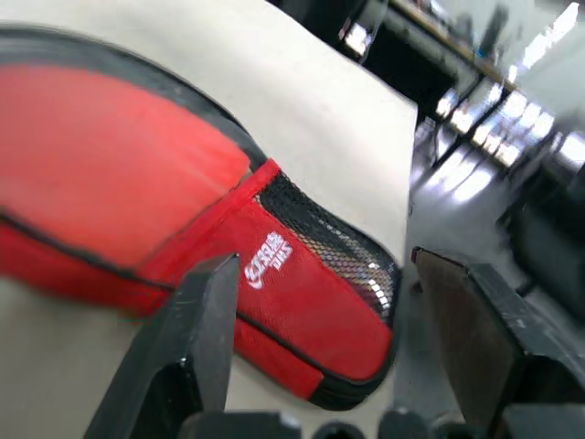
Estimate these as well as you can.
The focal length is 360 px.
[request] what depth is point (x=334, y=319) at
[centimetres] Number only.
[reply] 17.8
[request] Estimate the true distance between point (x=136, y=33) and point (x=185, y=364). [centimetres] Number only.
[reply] 32.4
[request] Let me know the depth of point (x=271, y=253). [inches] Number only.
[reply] 7.2
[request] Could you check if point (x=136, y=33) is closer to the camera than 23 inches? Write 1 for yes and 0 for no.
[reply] 1
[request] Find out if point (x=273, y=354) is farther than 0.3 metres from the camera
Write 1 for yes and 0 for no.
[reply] 0
